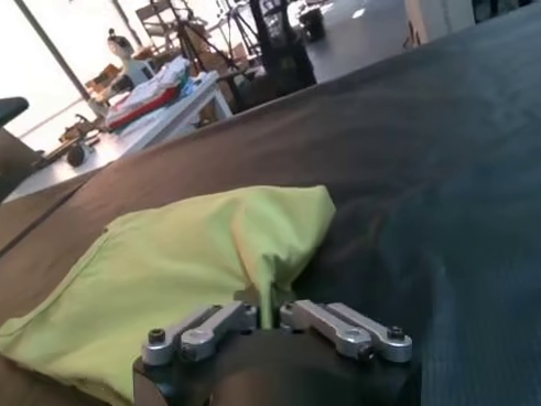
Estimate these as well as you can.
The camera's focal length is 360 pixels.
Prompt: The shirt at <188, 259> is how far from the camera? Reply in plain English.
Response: The depth is 26.9cm.

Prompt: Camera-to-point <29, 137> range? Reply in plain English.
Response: 348.9cm, roughly.

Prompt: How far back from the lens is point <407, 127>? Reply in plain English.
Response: Somewhere near 34.4cm.

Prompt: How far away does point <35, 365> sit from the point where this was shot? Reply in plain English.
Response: It's roughly 27.1cm from the lens.

